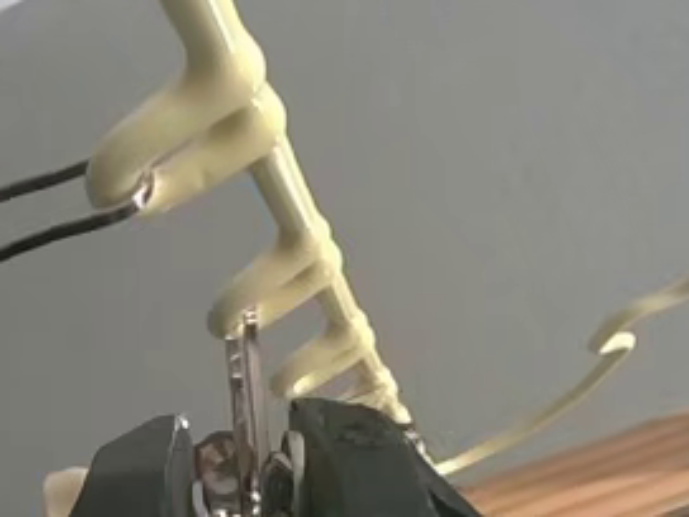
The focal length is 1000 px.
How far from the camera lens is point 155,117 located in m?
0.10

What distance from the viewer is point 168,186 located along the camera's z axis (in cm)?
11.0

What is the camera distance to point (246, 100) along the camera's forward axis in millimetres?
103

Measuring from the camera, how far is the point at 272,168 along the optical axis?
11.4 centimetres

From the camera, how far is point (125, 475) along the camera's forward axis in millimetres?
84
